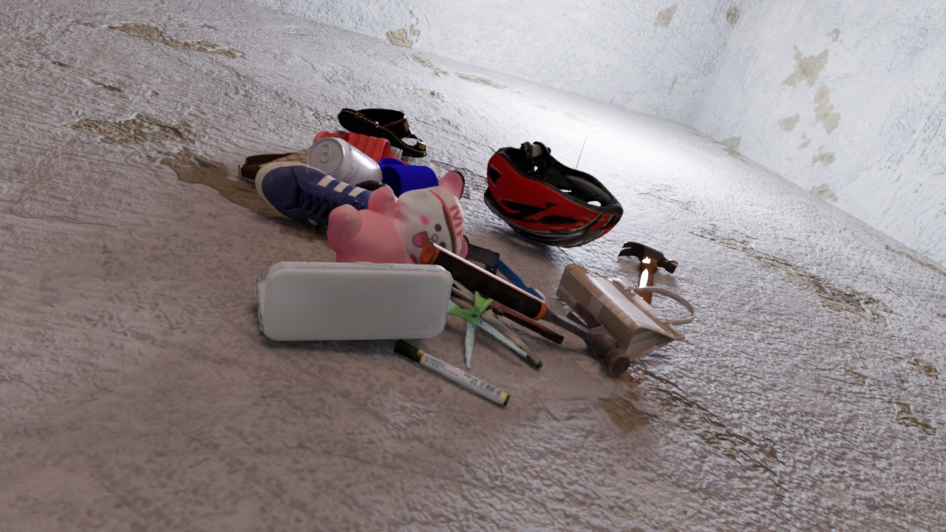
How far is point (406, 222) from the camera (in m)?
0.88
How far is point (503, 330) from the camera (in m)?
0.91
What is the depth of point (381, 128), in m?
1.36
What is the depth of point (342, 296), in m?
0.74
